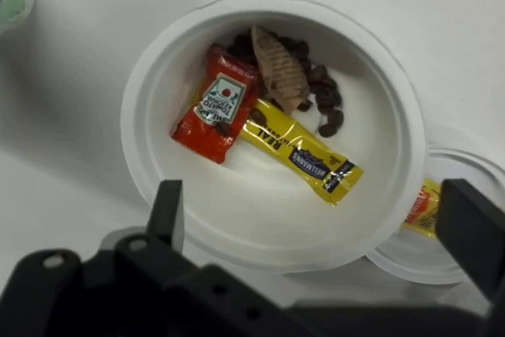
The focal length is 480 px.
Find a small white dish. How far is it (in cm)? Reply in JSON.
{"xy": [487, 170], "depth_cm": 25.2}
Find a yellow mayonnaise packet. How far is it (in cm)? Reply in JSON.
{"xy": [304, 153], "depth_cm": 25.8}
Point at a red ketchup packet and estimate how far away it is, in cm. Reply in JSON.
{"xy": [221, 105], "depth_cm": 25.8}
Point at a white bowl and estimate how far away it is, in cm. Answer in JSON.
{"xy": [271, 257], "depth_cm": 25.5}
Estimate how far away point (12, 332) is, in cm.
8.7
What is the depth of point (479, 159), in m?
0.250
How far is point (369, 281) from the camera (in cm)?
31.0
